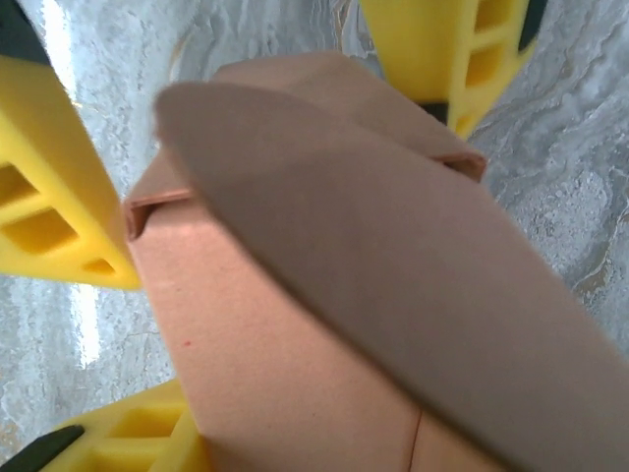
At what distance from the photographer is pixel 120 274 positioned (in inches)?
3.51

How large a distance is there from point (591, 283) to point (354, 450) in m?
0.222

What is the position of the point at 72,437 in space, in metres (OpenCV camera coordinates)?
(-0.039, 0.032, 0.061)

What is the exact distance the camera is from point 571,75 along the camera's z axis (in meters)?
0.205

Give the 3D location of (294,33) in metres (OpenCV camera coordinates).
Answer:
(-0.010, -0.098, 0.184)

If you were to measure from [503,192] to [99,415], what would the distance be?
0.206 m

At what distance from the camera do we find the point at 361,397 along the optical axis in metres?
0.058

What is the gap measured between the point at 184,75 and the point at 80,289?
0.377ft

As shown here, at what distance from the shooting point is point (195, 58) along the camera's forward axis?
0.180 m

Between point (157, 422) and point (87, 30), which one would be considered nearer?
point (157, 422)

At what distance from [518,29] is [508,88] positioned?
125 mm

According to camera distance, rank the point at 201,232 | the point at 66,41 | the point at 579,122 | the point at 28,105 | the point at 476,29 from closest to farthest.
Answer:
the point at 201,232
the point at 28,105
the point at 476,29
the point at 66,41
the point at 579,122

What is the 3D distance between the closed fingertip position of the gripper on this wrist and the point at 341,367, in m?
0.041

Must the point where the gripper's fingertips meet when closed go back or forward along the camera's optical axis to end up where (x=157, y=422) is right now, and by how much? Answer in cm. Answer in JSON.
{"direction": "back", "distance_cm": 2.2}

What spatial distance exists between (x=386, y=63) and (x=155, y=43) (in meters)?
0.119

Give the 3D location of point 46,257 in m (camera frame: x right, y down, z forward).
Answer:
(-0.056, 0.004, 0.079)

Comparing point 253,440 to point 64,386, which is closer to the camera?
point 253,440

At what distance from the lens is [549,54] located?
7.96 inches

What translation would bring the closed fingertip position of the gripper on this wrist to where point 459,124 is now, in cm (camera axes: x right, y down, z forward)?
(3.9, -6.7, 1.3)

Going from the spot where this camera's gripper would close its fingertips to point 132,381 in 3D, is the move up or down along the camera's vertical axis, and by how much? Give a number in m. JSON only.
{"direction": "down", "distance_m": 0.038}

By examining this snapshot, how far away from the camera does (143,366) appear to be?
0.194 metres

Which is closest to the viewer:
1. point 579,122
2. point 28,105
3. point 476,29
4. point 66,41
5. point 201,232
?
point 201,232

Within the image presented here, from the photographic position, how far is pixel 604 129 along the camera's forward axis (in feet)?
0.694

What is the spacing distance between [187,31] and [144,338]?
0.150 metres

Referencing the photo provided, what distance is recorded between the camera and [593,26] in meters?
0.203

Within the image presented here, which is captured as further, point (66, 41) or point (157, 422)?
point (66, 41)

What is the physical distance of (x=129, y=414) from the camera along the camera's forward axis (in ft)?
0.223
